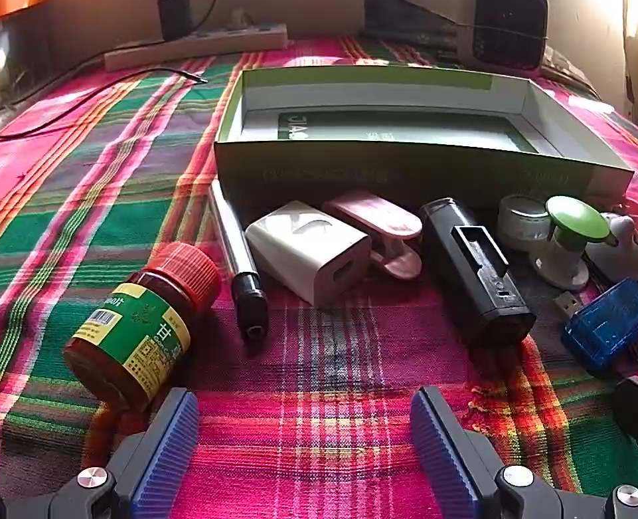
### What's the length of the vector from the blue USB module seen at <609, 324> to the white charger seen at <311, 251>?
Roughly 5 inches

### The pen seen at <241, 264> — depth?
Roughly 6 inches

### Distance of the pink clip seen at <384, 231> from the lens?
Roughly 6 inches

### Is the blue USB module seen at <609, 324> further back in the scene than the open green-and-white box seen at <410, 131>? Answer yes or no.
No

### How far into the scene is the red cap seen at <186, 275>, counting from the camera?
Roughly 5 inches

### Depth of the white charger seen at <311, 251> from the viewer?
Roughly 6 inches

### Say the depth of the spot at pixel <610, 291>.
Roughly 6 inches

